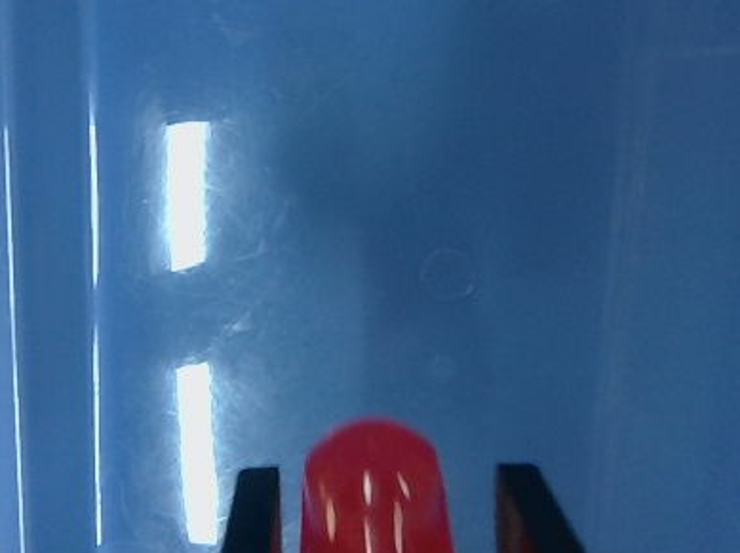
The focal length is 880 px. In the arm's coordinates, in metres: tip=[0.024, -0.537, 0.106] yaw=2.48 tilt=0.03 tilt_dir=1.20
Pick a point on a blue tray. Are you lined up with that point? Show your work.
Blue tray: at (455, 94)
Spot straight below the gripper: (380, 470)
Gap right in the image: about 0.028 m
Gap up in the image: about 0.074 m
Image right, in the arm's axes = (cos(yaw), sin(yaw)) = (cos(2.48), sin(2.48)) = (-0.789, 0.614)
Image up, in the arm's axes = (-sin(yaw), cos(yaw)) = (-0.614, -0.789)
Move = gap right * image right + gap up * image up = 0.028 * (-0.789, 0.614) + 0.074 * (-0.614, -0.789) = (-0.068, -0.041) m
Target = tip + move = (0.024, -0.537) + (-0.068, -0.041) = (-0.044, -0.578) m
Distance to move = sqrt((-0.068)^2 + (-0.041)^2) = 0.079 m
Lined up (within 0.02 m)? 0.079 >= 0.02, so no
